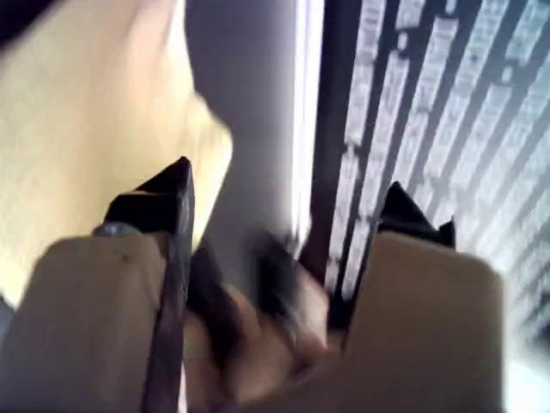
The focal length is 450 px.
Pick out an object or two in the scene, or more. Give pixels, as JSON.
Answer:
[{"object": "cloth", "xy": [86, 130]}]

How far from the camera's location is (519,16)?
49.3 cm
